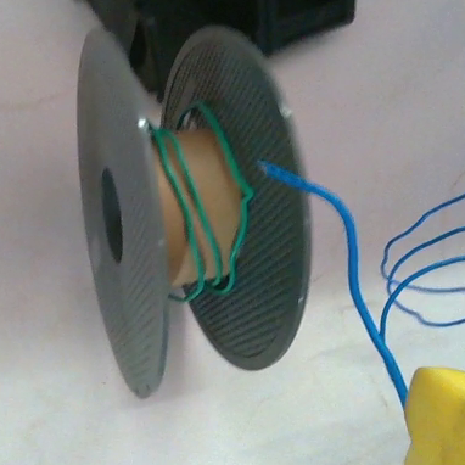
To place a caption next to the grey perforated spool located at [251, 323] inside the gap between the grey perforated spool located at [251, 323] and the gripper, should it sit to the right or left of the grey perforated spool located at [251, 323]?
Left

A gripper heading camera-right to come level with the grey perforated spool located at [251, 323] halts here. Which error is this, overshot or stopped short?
Stopped short

